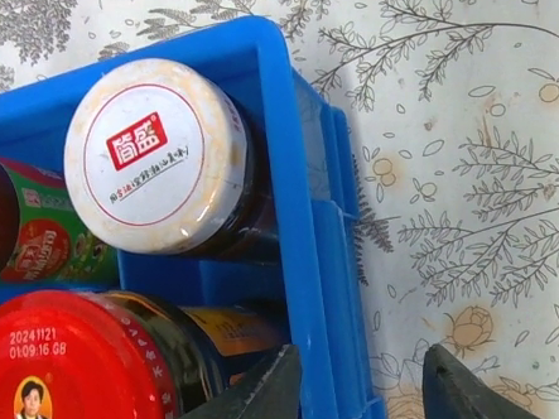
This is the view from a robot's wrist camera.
Gripper needs to go left or right to reach the red lid?
A: left
B: right
A

gap between jaw tips and the jar near x=165, y=150?
A: 19.3 centimeters
B: 8.7 centimeters
C: 13.0 centimeters
D: 5.9 centimeters
B

